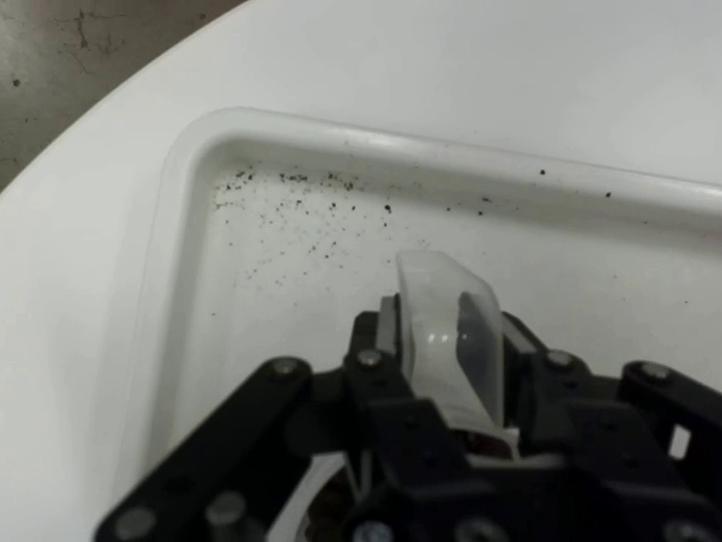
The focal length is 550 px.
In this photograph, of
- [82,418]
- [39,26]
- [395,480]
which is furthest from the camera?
[39,26]

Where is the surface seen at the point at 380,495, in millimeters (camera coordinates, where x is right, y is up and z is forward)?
(3, -37, 91)

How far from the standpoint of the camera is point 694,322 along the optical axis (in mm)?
243

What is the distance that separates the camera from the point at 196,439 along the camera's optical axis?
9.8cm

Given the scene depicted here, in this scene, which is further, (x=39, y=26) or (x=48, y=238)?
(x=39, y=26)

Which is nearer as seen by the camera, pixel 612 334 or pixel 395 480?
pixel 395 480

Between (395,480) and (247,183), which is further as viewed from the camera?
(247,183)

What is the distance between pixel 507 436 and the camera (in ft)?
0.433

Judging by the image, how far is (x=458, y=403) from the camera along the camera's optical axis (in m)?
0.132

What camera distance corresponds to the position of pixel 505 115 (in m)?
0.252

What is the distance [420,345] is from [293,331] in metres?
0.107

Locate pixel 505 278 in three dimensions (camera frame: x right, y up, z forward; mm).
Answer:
(62, -3, 242)

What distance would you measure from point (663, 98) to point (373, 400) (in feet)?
0.720

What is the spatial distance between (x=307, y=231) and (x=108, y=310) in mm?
97

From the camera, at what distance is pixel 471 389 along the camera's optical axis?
0.139 m

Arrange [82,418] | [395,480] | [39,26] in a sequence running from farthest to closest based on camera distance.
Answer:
[39,26]
[82,418]
[395,480]

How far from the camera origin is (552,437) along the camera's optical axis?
106mm

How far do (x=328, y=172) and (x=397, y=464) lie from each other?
0.542ft

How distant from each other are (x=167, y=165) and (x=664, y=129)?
0.215 m

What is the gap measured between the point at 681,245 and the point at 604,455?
7.18 inches

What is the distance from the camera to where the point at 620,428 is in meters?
0.101

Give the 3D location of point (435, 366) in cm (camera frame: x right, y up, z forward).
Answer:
(1.8, -2.4, 13.8)

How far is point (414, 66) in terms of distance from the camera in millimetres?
252
